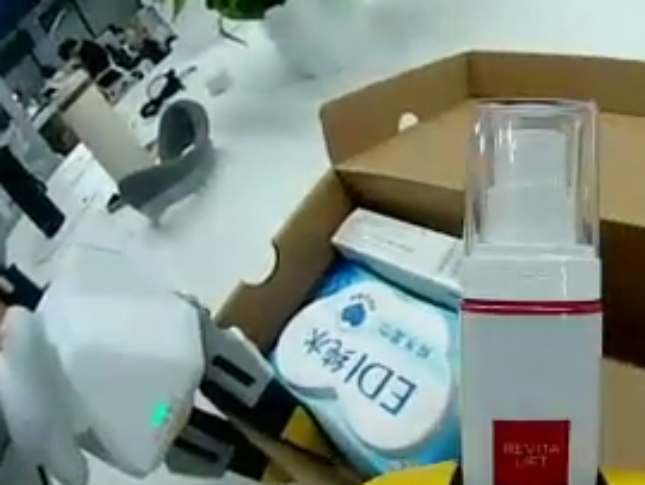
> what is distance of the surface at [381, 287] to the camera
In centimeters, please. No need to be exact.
About 27 centimeters.
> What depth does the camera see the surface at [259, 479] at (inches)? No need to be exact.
About 10 inches.
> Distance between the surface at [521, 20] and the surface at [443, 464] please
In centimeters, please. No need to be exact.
About 58 centimeters.
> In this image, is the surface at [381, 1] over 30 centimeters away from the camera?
Yes.
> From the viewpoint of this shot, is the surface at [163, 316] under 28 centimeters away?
Yes.
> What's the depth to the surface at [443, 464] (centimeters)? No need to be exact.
About 10 centimeters.
